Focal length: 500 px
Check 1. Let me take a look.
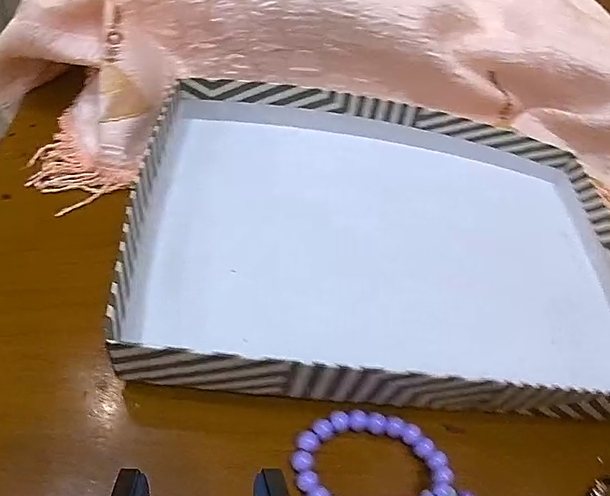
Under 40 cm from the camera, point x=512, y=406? yes
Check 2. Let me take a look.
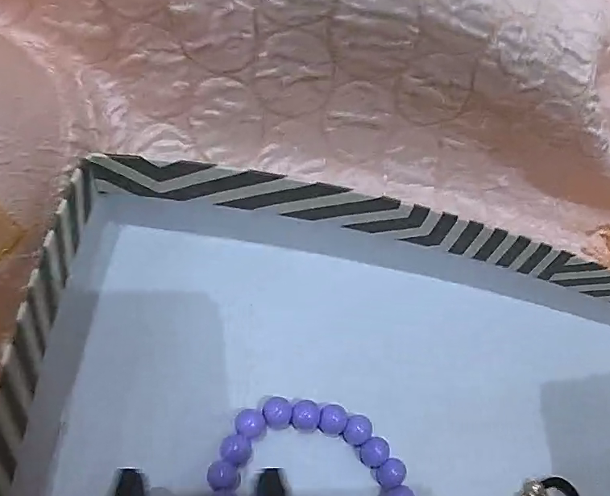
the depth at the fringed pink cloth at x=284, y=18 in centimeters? around 15.8 cm
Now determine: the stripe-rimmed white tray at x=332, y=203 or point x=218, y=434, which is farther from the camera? the stripe-rimmed white tray at x=332, y=203
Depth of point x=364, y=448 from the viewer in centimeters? around 14.9 cm
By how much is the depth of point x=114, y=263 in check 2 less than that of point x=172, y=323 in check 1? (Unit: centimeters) 7.6 cm
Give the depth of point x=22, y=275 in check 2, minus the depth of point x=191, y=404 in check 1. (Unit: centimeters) -8.1 cm
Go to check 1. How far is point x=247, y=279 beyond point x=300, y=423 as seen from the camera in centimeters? around 4.9 cm
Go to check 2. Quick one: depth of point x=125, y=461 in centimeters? around 13.2 cm
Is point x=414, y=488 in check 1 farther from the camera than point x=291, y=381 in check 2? yes
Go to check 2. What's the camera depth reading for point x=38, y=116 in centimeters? around 14.1 cm
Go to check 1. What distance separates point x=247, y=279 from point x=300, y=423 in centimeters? around 8.6 cm
